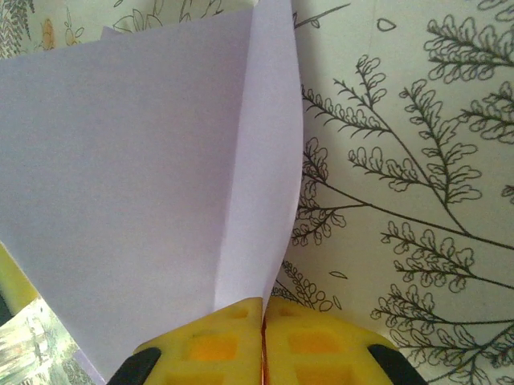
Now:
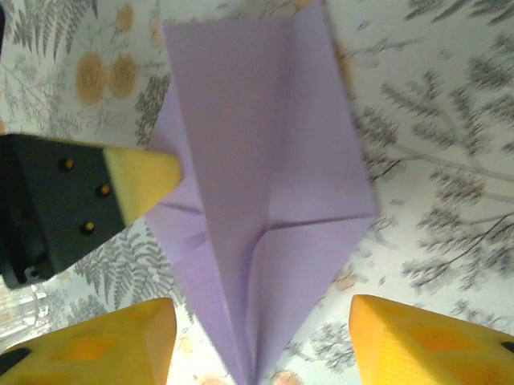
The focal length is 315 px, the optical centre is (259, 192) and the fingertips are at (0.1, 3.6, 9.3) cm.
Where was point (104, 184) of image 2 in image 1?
out of view
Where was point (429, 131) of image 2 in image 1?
[372, 161]
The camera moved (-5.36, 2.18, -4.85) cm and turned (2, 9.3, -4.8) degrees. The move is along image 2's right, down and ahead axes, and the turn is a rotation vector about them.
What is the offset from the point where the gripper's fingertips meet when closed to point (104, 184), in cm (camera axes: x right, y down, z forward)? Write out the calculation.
Same point in image 1: out of view, so can't triangulate
Depth by eye ≈ 13.3 cm
Right of the camera = (x - centre x) × depth / focal length = (104 - 259) × 13.3 / 315 = -6.5 cm
Down from the camera = (y - centre y) × depth / focal length = (184 - 192) × 13.3 / 315 = -0.3 cm
From the fingertips = (right, down, depth) - fingertips = (-6.5, -0.3, 13.3) - (0.1, 3.6, 9.3) = (-6.6, -3.9, 4.0) cm
Would closing now pinch that exact spot? no
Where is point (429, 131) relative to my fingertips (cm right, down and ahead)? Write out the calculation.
Same point in image 1: (372, 161)
Lens distortion: small
Corrected for the turn = (372, 161) rotated by (-2, -9.3, 4.8) degrees = (318, 180)
Shift in x = 318 - 429 = -111 px
Pixels from centre = 318 - 259 = 59 px
Depth = (focal length × move right - pixels from centre × move ahead) / shift = (315 × (-5.36) - 59 × (-4.85)) / (-111) = (-1688.4 - (-286.15)) / (-111) = -1402.25 / (-111) = 12.6 cm
Right of the camera = (x - centre x) × depth / focal length = (429 - 259) × 12.6 / 315 = 6.8 cm
Down from the camera = (y - centre y) × depth / focal length = (131 - 192) × 12.6 / 315 = -2.4 cm
From the fingertips = (right, down, depth) - fingertips = (6.8, -2.4, 12.6) - (0.1, 3.6, 9.3) = (6.7, -6.0, 3.3) cm
Would closing now pinch that exact spot? no
